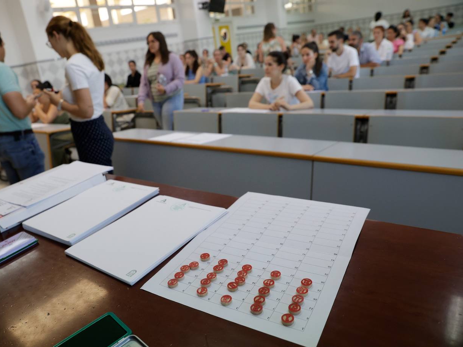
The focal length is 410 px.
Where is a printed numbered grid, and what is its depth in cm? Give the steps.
Position in the image: (270, 251)
Edges: (164, 285), (350, 224)
Apparent size = √((350 - 164)² + (285 - 224)²) = 196 px
Actual size ≈ 34.7 cm
Depth = focal length × actual size / apparent size = 410 × 34.7 / 196 = 72.6 cm
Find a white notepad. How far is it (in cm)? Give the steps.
Position in the image: (144, 237)
Edges: (80, 261), (221, 208)
Apparent size = √((221 - 80)² + (261 - 208)²) = 151 px
Actual size ≈ 29.0 cm
Depth = focal length × actual size / apparent size = 410 × 29.0 / 151 = 78.7 cm
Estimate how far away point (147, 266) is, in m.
0.707
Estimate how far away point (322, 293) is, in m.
0.625
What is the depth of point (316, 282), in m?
0.646
